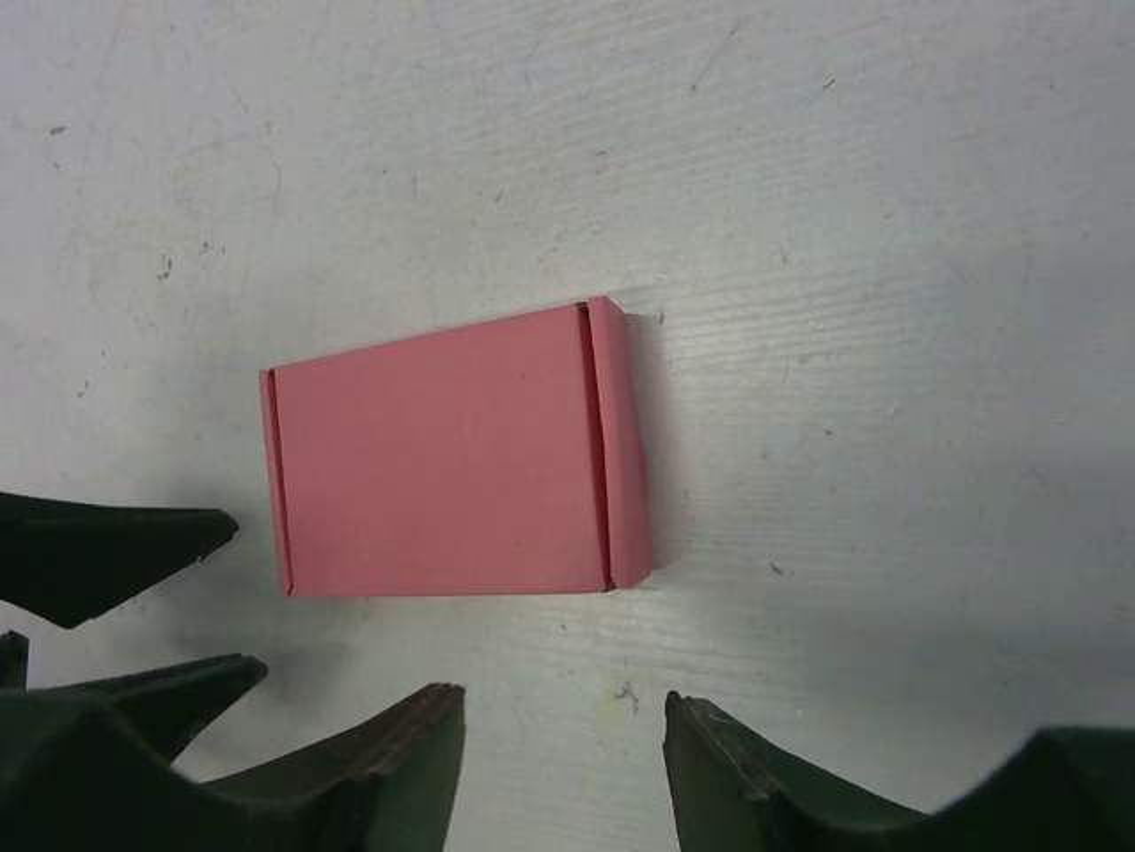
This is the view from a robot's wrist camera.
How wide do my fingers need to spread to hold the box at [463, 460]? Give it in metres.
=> 0.079 metres
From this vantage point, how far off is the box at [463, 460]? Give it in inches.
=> 8.2 inches
